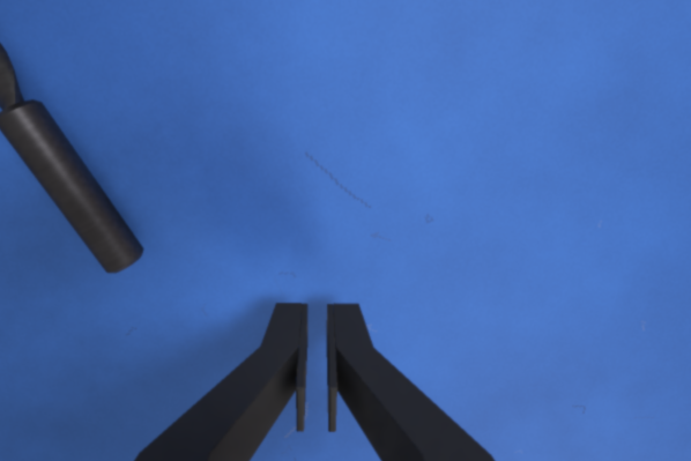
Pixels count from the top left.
### Please give the horizontal and the vertical move that line up the jaws with the drill bit at pixel (42, 145). (Unit: millimetres) Format: JSON Count right and down as positive.
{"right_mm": -68, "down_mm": -52}

### What left-right shift would put the TCP in line with the point at (500, 400)? (Unit: millimetres) Format: JSON Count right as positive.
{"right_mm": 67}

### What two moves in the plane at right angles to the fingers would put the TCP in line with the point at (640, 72)? (Unit: millimetres) Format: JSON Positive means right and down.
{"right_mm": 90, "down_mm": -69}

### Which way should I jog the tool to line it up with the point at (177, 44), left or right? Format: JSON
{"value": "left"}

### Does the hand have to go higher or lower in its camera image to point at the point at (500, 400)? Format: JSON
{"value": "down"}

